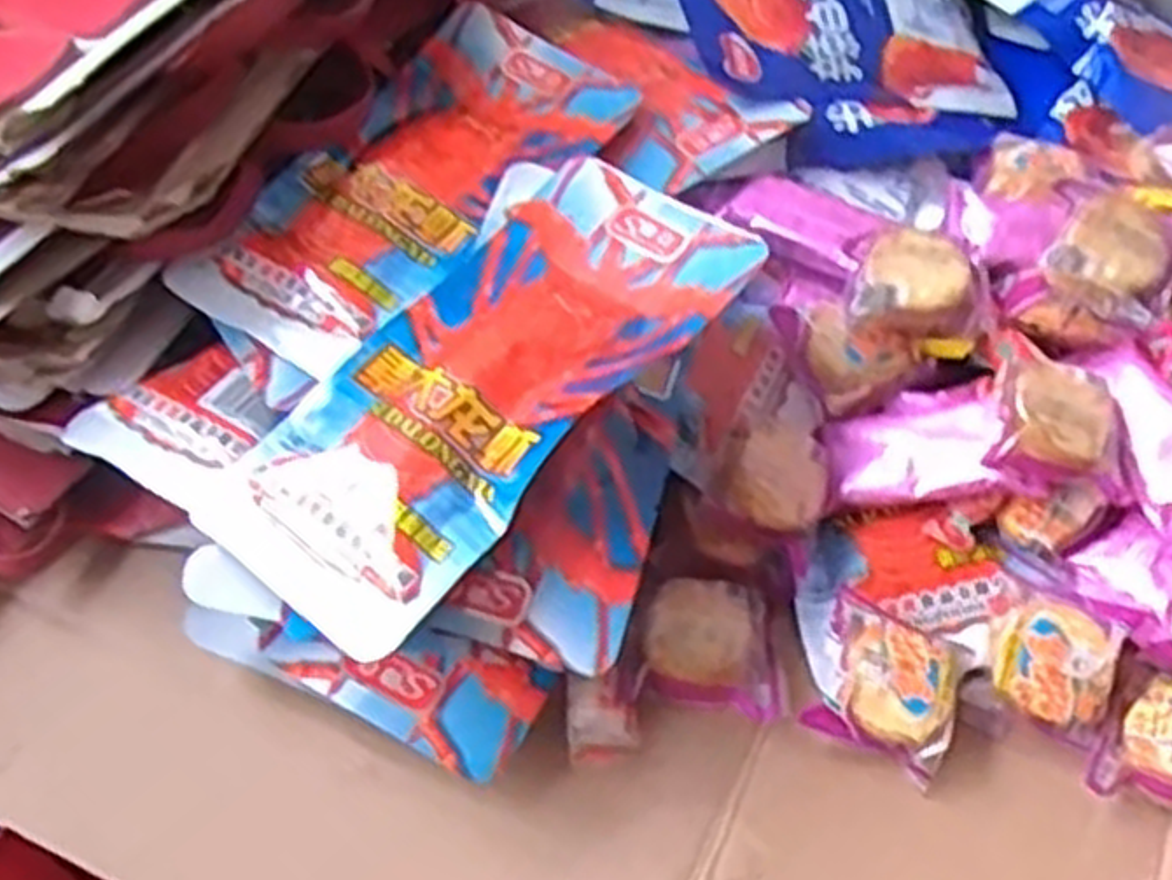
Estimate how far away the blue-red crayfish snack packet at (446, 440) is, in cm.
42.7
